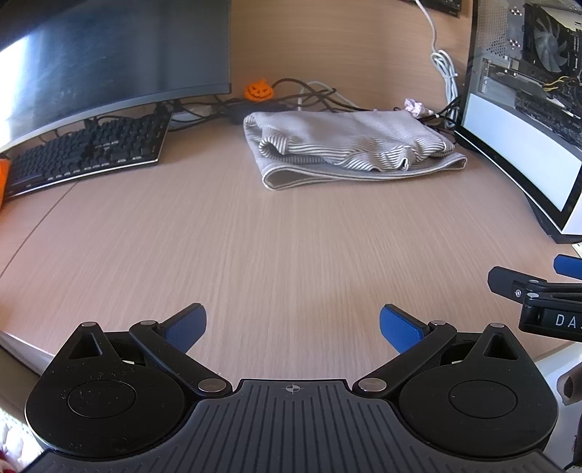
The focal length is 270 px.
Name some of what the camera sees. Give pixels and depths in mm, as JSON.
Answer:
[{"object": "monitor", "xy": [102, 62], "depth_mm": 307}, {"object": "black keyboard", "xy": [87, 153], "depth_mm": 356}, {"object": "wooden desk", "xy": [255, 237], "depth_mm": 255}]

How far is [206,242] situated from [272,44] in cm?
46.8

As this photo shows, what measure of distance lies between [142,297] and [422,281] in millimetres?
236

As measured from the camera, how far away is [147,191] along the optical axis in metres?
0.32

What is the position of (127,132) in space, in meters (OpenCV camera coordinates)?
(-0.284, -0.185, 0.382)

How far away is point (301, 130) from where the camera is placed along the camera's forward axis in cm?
35.4

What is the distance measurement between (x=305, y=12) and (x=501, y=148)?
0.47 m

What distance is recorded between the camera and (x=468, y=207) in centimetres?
30.4

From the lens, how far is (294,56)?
1.585 ft

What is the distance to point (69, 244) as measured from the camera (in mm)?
239

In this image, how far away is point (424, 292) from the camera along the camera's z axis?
8.14 inches

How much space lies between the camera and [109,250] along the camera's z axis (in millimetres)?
234

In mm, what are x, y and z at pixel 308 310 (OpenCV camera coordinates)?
(12, 52, 196)

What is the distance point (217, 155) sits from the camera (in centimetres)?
39.4

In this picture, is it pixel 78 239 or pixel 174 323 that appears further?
pixel 78 239

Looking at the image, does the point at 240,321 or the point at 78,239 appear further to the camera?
the point at 78,239

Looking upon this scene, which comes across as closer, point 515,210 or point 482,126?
point 515,210

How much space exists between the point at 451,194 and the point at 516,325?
8.21 inches
